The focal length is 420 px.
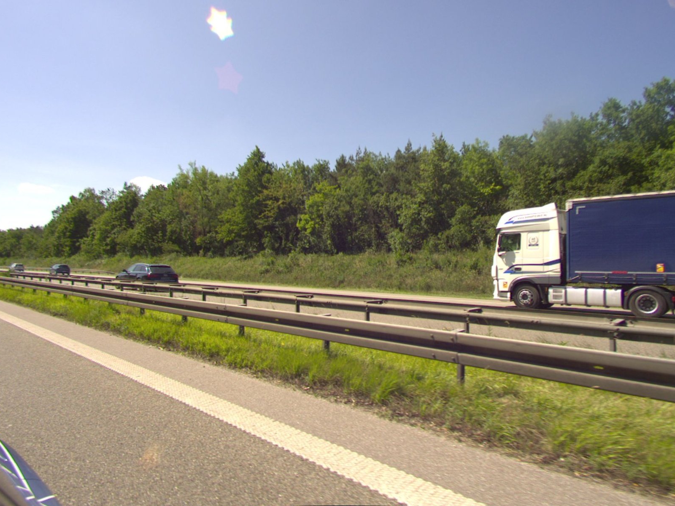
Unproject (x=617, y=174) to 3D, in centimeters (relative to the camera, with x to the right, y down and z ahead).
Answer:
(2006, -545, 2972)

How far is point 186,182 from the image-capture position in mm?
60123

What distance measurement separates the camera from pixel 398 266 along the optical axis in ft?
110

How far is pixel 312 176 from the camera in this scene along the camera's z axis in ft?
181

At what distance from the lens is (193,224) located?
216 ft

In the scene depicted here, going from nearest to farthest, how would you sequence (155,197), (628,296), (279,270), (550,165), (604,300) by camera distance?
(628,296)
(604,300)
(550,165)
(279,270)
(155,197)

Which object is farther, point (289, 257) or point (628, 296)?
point (289, 257)

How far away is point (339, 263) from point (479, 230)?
1215 cm

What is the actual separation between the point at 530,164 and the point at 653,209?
74.7 feet

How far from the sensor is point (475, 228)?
114 feet

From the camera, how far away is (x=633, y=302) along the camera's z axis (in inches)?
534

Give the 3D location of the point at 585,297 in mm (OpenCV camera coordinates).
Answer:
(8662, 1502, 14525)

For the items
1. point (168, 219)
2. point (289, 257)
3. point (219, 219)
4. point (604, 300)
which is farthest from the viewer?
point (168, 219)

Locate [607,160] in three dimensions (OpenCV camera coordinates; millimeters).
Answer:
(19540, -6533, 30087)

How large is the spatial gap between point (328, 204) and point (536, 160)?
19089 mm

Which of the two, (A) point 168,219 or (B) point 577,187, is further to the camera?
(A) point 168,219

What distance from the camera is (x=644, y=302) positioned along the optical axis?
13.3 metres

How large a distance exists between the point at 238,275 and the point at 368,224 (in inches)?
591

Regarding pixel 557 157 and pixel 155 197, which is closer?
pixel 557 157

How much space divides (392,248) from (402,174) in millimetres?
7965

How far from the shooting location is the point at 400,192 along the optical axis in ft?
147

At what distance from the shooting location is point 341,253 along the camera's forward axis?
139ft

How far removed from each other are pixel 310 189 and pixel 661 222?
148 feet
